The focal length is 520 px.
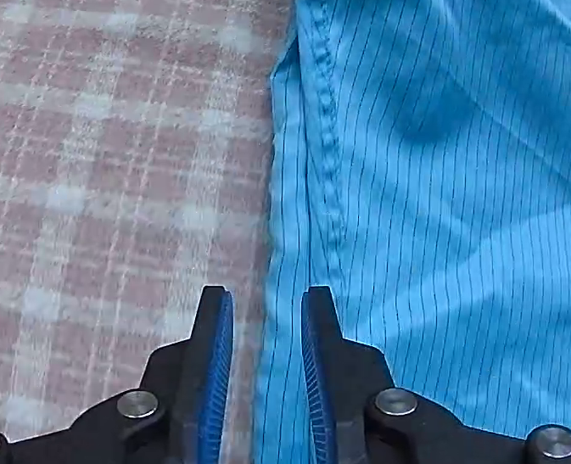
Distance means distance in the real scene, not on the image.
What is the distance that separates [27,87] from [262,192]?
0.095 metres

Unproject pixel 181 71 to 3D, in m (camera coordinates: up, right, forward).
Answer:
(0.059, -0.039, 0.184)

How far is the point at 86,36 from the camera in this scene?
180 mm

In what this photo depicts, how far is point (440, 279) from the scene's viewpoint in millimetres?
175

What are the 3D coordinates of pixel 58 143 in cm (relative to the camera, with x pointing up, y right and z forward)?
(2.9, -7.9, 16.8)

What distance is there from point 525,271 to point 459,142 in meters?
0.057

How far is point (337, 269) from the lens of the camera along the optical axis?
0.170 metres

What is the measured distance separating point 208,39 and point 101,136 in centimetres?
5.7

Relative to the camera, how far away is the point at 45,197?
162 millimetres

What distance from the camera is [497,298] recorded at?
6.91 inches

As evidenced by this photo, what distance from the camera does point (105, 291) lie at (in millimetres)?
160

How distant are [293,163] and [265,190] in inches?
0.55

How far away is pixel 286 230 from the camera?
170mm

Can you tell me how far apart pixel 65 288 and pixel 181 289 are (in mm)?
38

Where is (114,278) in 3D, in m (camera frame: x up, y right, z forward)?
(-0.016, -0.054, 0.162)

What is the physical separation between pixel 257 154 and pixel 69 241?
7.1cm

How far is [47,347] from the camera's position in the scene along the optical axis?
151 mm

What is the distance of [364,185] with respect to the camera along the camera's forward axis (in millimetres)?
180
